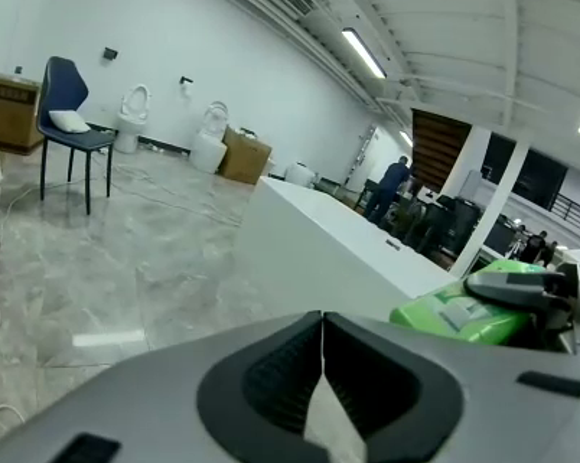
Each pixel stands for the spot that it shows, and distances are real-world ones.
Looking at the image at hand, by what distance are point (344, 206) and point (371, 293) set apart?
3.325ft

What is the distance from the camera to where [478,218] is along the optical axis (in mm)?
3062

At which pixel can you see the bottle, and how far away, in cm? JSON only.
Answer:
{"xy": [472, 309], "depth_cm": 15.0}

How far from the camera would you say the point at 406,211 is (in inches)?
135.66

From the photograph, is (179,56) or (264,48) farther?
(264,48)

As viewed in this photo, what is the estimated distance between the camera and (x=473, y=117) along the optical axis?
2.709m

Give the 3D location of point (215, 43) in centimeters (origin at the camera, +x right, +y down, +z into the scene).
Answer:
(-123.8, -282.6, 260.5)

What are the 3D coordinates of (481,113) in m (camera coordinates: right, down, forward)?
(3.337, -2.044, 2.622)

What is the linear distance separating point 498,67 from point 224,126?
401.1 centimetres

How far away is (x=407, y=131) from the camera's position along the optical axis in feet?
17.044

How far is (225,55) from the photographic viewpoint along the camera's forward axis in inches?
109.56

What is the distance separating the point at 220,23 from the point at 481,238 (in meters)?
5.361

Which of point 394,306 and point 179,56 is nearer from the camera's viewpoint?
point 394,306

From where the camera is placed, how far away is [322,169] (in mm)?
5286

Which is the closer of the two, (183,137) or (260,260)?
(260,260)

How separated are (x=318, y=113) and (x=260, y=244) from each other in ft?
13.469

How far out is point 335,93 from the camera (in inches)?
166.84

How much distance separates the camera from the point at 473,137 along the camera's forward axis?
299.1 centimetres
